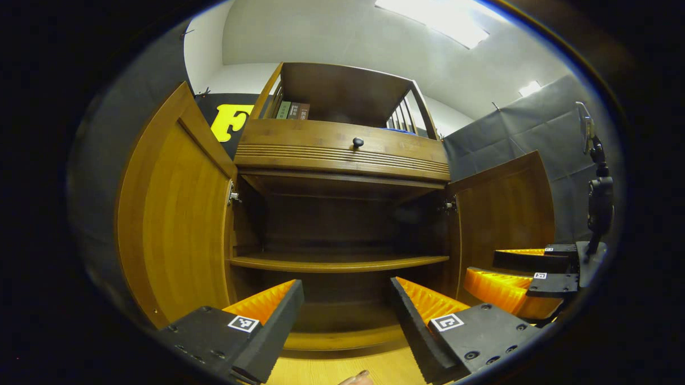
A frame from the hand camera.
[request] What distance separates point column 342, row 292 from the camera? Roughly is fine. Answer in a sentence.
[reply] Seen from the camera, point column 342, row 292 lies at a depth of 25 inches.
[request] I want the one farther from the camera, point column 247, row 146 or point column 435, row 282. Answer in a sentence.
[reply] Checking point column 247, row 146 against point column 435, row 282, the farther from the camera turns out to be point column 435, row 282.
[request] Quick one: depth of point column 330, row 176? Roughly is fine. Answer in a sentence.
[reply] Point column 330, row 176 is at a depth of 15 inches.
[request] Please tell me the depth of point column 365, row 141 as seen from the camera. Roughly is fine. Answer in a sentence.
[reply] The image puts point column 365, row 141 at a depth of 16 inches.
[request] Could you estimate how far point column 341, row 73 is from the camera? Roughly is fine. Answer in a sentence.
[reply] The estimated depth of point column 341, row 73 from the camera is 24 inches.
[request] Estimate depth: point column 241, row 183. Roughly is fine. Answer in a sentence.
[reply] The estimated depth of point column 241, row 183 from the camera is 15 inches.
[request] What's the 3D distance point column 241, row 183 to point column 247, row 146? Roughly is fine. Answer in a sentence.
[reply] The actual distance between point column 241, row 183 and point column 247, row 146 is close to 4 inches.
